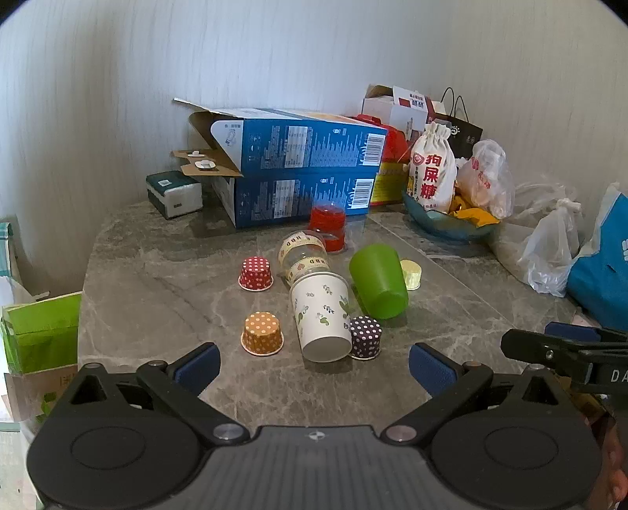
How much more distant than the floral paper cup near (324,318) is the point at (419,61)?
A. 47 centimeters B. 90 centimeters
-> A. 47 centimeters
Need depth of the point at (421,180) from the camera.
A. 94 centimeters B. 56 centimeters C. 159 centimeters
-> B. 56 centimeters
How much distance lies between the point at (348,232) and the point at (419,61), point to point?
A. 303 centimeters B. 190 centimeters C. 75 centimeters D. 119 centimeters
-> C. 75 centimeters
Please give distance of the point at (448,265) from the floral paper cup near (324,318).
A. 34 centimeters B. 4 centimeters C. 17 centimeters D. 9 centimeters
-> A. 34 centimeters
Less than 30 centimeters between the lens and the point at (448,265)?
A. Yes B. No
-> B. No
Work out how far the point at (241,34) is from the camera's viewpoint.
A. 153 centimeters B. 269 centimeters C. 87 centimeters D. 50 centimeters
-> D. 50 centimeters
